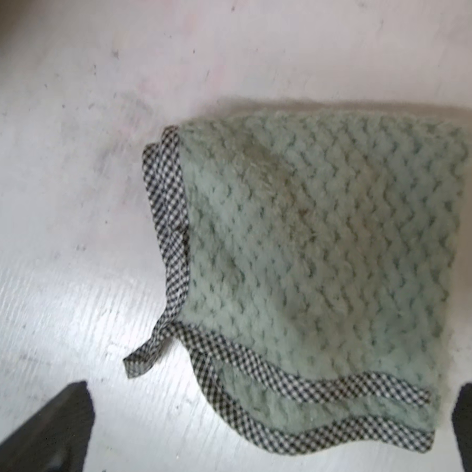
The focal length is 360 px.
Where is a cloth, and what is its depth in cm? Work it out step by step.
Pixel: (305, 207)
Opposite edges: (165, 268), (447, 293)
Span in pixels = √((447 - 165)² + (293 - 268)²) = 283 px
Real span ≈ 11.8 cm
Depth = focal length × real span / span in pixels = 360 × 11.8 / 283 = 15.0 cm
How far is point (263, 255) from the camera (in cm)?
14.0
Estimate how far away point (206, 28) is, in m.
0.17
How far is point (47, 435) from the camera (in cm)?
7.8
